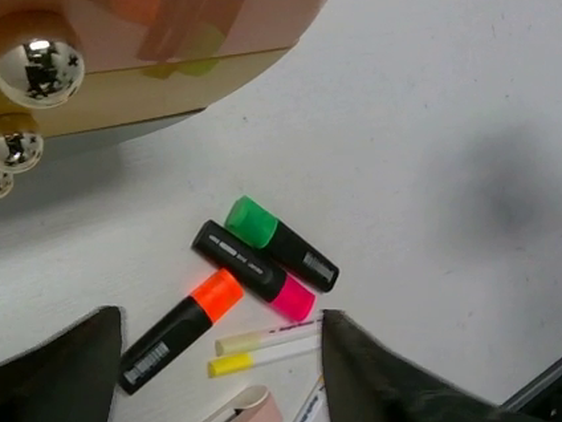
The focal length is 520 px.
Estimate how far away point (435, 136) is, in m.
0.494
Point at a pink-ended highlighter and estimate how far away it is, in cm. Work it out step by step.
Position in the image: (290, 299)
Edge pixels: (243, 286), (265, 257)
Apparent span = sqrt((265 - 243)^2 + (286 - 257)^2) = 36 px
Actual span ≈ 2.6 cm
Distance = focal length * actual span / apparent span = 520 * 2.6 / 36 = 37.6 cm
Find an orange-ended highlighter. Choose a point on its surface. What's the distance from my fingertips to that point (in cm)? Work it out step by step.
Where the fingertips would meet: at (219, 319), depth ≈ 14.9 cm
Orange-ended highlighter: at (211, 301), depth ≈ 36.1 cm
Ahead = object depth - fingertip depth = 36.1 - 14.9 = 21.2 cm
Right of the fingertips ≈ -1.3 cm
Down from the fingertips ≈ 1.1 cm
Straight-line distance = sqrt(ahead^2 + right^2 + down^2) = sqrt(21.2^2 + (-1.3)^2 + 1.1^2) = 21.3 cm
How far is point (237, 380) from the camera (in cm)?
38.8
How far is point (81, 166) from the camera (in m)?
0.334
